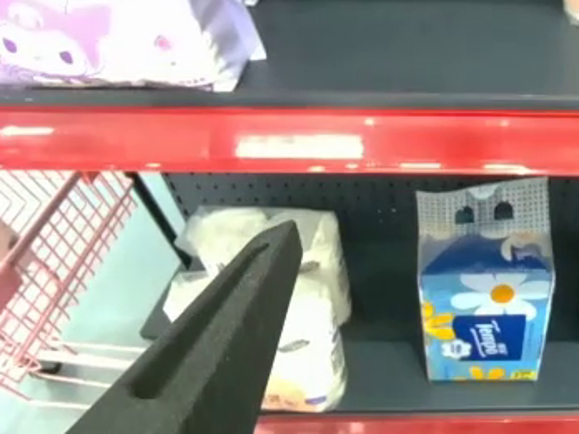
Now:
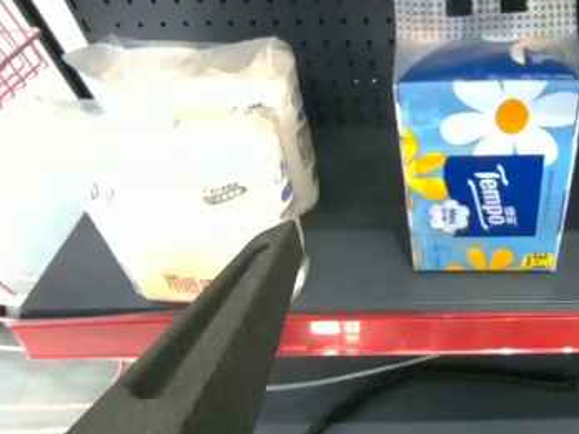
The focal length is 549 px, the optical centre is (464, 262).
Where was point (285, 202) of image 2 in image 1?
[335, 342]
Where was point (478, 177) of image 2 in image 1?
[478, 327]
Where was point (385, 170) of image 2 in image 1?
[404, 285]
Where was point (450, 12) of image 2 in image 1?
[458, 221]
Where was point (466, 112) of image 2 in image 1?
[469, 291]
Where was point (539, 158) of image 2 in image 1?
[523, 316]
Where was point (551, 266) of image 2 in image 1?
[534, 378]
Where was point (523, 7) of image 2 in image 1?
[510, 216]
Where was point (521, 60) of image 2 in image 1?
[509, 257]
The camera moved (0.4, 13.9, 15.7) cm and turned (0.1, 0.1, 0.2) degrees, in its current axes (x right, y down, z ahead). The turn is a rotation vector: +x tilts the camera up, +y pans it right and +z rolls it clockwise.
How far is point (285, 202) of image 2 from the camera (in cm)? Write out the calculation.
Same point in image 1: (335, 342)
Lens distortion: small
Corrected for the turn = (335, 342) rotated by (-0.1, -0.1, -0.2) degrees = (334, 343)
Shift in y = 343 − 202 = 141 px
Pixels from centre = 343 − 262 = 81 px
Depth = (focal length × move down − pixels from centre × move ahead) ÷ shift = (549 × 13.9 − 81 × 15.7) ÷ 141 = (7631.1 − 1271.7) ÷ 141 = 6359.4 ÷ 141 = 45.1 cm
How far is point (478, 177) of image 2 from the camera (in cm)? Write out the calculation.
Same point in image 1: (478, 327)
Lens distortion: small
Corrected for the turn = (478, 327) rotated by (-0.1, -0.1, -0.2) degrees = (477, 328)
Shift in y = 328 − 177 = 151 px
Pixels from centre = 328 − 262 = 66 px
Depth = (focal length × move down − pixels from centre × move ahead) ÷ shift = (549 × 13.9 − 66 × 15.7) ÷ 151 = (7631.1 − 1036.2) ÷ 151 = 6594.9 ÷ 151 = 43.7 cm
